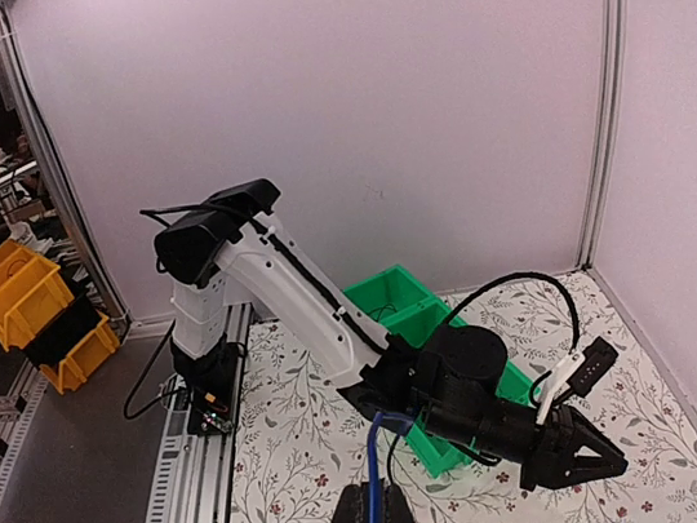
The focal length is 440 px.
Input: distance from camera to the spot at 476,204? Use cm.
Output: 80.6 centimeters.
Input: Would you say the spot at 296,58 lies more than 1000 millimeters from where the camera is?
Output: No.
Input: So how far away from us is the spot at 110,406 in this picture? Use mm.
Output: 710 millimeters.
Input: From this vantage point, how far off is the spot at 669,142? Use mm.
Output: 547 millimeters.
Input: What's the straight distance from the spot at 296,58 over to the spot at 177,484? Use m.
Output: 0.677 meters.
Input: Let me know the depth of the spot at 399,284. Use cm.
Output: 80.2 centimeters.
